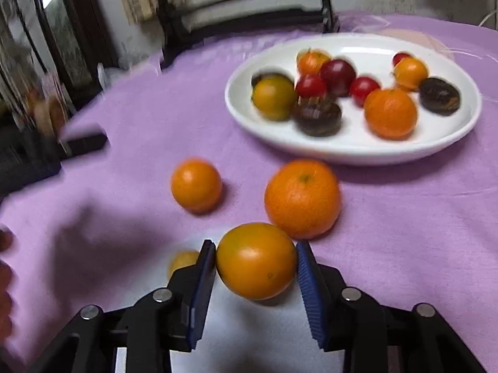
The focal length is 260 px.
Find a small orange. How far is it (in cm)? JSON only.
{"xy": [195, 180], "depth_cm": 16.3}
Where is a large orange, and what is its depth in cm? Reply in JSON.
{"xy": [303, 198], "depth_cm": 13.1}
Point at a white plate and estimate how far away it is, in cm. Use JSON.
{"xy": [370, 53], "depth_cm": 27.6}
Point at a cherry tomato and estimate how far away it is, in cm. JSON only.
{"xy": [363, 87], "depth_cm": 19.9}
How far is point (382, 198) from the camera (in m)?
0.15
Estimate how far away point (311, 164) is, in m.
0.14
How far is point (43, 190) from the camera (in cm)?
27.7
